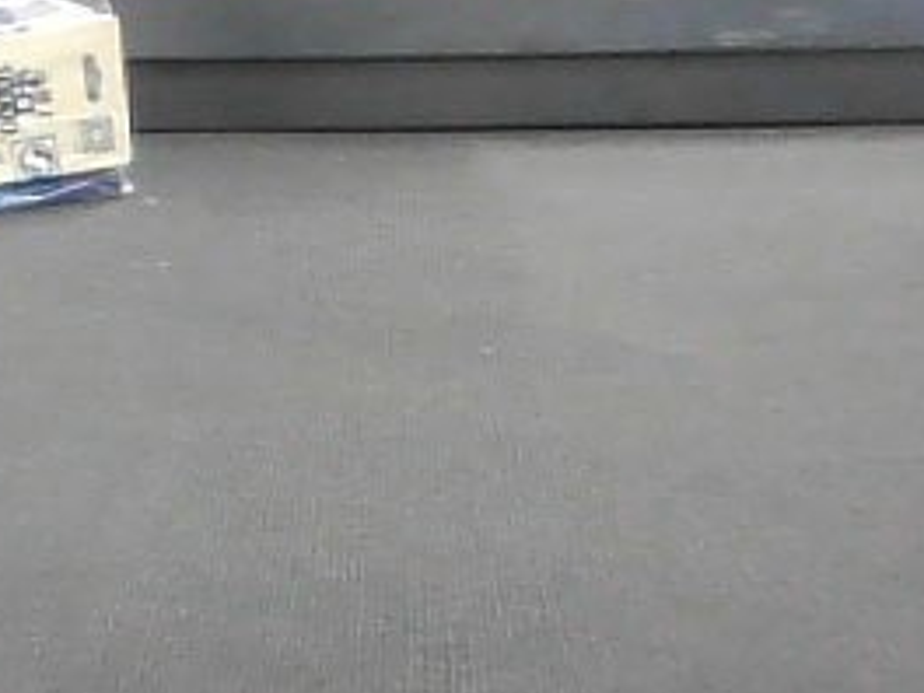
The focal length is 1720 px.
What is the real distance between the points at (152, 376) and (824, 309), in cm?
26.0
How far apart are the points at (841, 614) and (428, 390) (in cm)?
20.3
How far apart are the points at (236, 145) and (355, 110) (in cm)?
7.4
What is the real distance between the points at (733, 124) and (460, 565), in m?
0.610
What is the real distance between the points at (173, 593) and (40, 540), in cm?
5.2
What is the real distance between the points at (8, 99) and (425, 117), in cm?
27.0
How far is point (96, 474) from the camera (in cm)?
51.7
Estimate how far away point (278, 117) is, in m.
1.001
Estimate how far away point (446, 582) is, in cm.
44.7
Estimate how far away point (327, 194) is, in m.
0.852
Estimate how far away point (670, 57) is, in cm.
96.5
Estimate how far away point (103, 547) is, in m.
0.471
